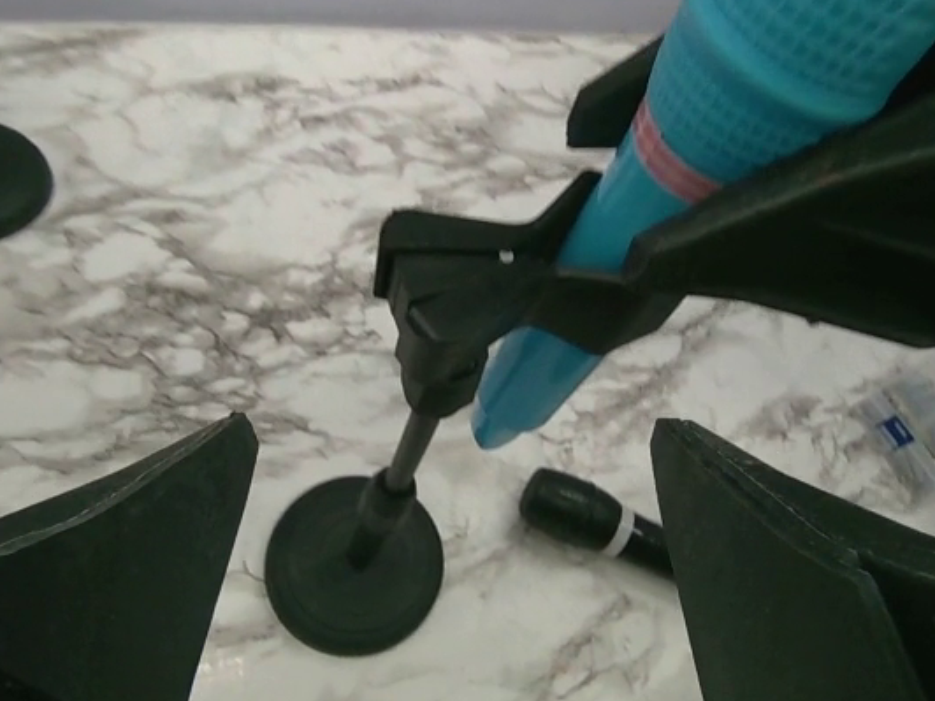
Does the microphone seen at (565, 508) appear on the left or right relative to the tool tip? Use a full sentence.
The microphone seen at (565, 508) is positioned to the gripper's right.
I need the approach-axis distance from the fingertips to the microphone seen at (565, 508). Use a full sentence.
Moving straight along its axis, the tool tip reaches the level of the microphone seen at (565, 508) after 12.9cm.
